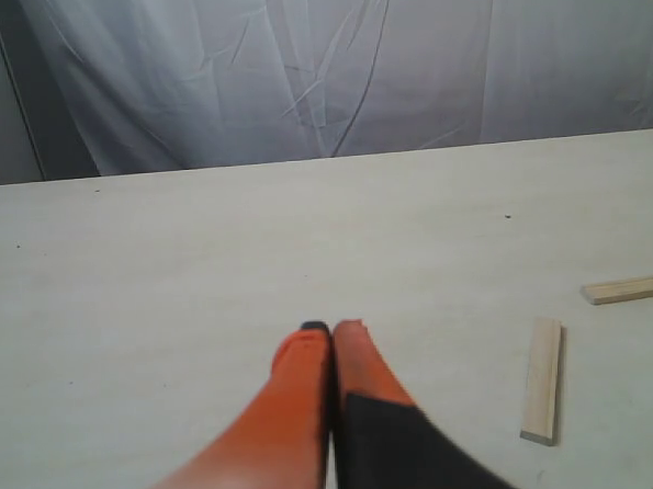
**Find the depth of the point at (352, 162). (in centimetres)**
Approx. 67.6 centimetres.

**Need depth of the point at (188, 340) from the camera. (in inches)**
Approx. 16.3 inches.

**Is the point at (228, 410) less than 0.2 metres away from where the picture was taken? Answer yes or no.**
No.

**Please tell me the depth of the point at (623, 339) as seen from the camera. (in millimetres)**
Approx. 401 millimetres.

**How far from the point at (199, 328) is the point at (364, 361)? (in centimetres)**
Approx. 34.6 centimetres.

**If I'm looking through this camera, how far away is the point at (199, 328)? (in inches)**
Approx. 16.7 inches.

